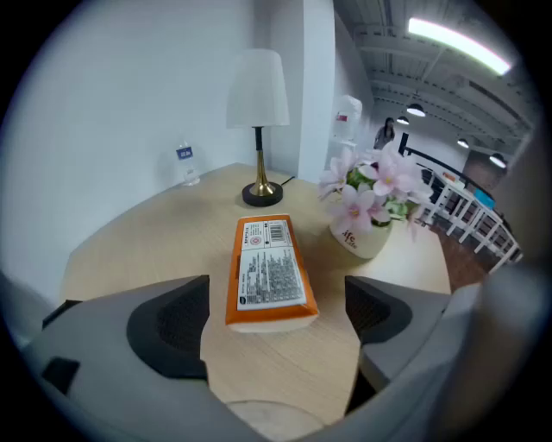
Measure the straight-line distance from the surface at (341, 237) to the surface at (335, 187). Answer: About 0.114 m.
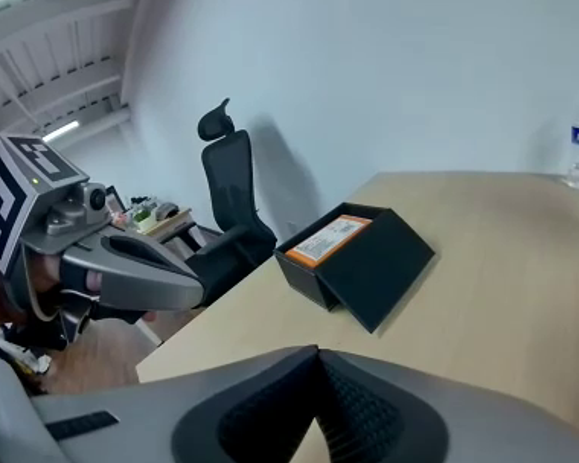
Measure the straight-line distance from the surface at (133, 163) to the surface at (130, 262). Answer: About 3.643 m.
